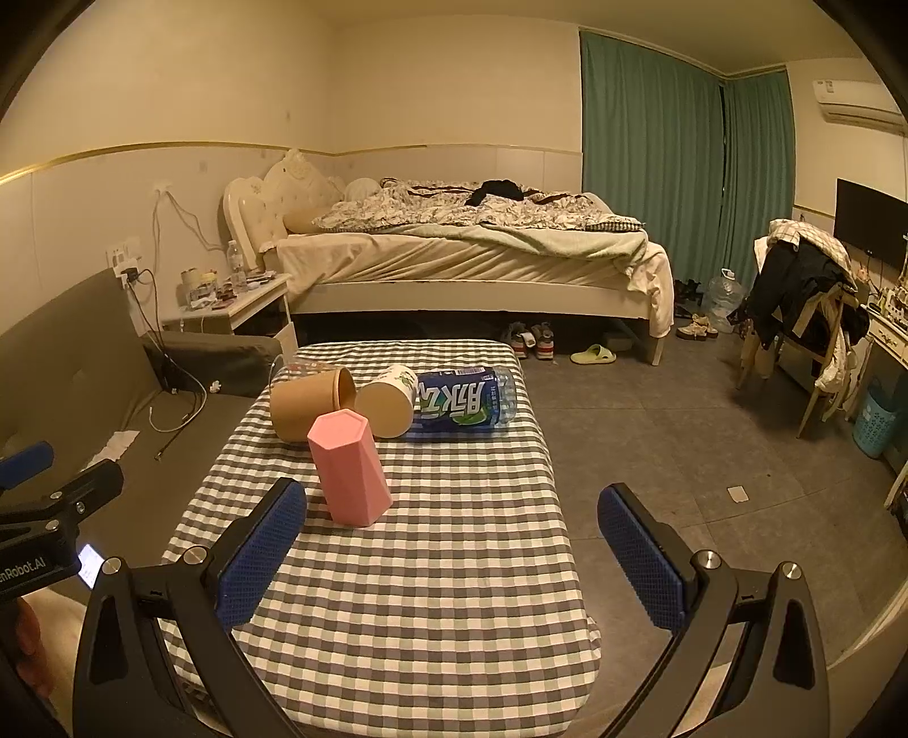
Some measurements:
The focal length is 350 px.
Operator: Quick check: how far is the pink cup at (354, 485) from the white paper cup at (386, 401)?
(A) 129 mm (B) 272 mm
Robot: (A) 129 mm
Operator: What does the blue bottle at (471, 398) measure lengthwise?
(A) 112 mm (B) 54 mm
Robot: (A) 112 mm
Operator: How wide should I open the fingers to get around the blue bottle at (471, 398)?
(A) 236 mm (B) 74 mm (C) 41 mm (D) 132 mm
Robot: (B) 74 mm
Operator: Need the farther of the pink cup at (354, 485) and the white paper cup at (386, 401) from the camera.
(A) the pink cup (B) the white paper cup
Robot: (B) the white paper cup
